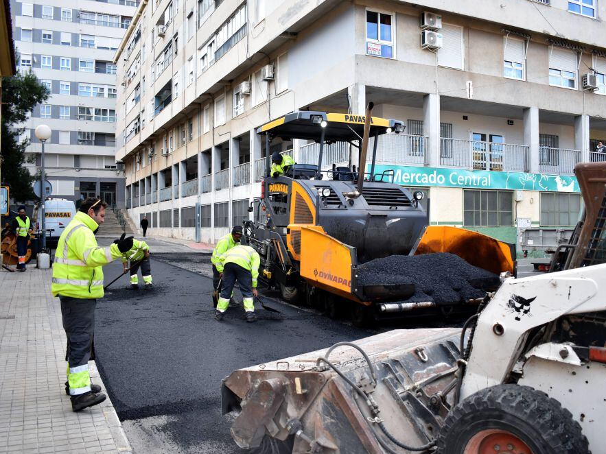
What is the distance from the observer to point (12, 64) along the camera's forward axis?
1682cm

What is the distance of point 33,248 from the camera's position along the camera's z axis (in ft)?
61.9

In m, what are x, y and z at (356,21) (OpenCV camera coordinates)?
(1.67, -6.41, 17.18)

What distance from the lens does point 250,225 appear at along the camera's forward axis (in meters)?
11.1

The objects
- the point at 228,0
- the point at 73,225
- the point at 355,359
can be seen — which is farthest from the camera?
the point at 228,0

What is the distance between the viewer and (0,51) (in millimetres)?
15781

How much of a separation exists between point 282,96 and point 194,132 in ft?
41.7

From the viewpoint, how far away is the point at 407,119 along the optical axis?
2008cm

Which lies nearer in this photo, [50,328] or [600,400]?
[600,400]

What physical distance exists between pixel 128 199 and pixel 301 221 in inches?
1934

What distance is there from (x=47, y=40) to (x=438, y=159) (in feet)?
159

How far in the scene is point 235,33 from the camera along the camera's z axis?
2552 cm

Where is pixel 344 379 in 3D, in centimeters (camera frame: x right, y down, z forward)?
(23, 84, 304)

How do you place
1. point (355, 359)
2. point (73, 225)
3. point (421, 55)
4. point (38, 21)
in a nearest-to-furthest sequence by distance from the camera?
1. point (355, 359)
2. point (73, 225)
3. point (421, 55)
4. point (38, 21)

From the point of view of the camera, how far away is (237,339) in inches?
273

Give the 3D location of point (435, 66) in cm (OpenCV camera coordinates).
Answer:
(448, -542, 1853)

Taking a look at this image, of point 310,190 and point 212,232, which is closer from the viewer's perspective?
point 310,190

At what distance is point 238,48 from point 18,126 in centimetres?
3472

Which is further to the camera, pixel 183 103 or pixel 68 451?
pixel 183 103

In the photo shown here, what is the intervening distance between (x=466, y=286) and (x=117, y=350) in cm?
449

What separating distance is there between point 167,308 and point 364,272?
3.67 m

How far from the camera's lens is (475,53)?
19.4m

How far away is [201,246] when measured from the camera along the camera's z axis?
28.2 metres
